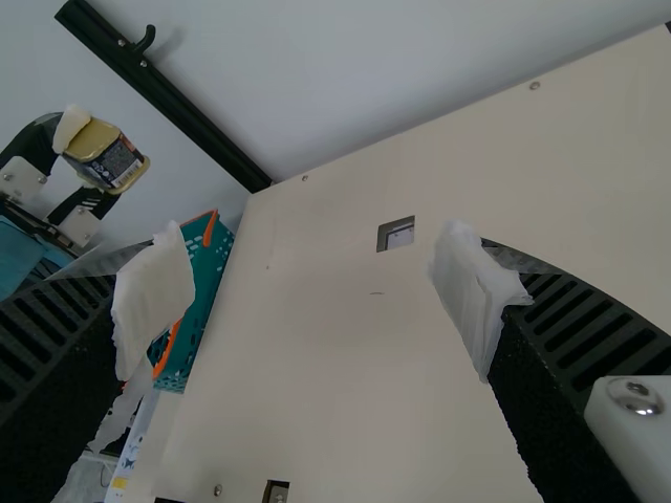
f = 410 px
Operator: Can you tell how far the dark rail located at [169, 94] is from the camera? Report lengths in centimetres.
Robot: 75.8 centimeters
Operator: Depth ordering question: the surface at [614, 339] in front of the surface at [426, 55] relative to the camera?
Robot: yes
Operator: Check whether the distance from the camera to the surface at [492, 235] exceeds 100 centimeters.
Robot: no
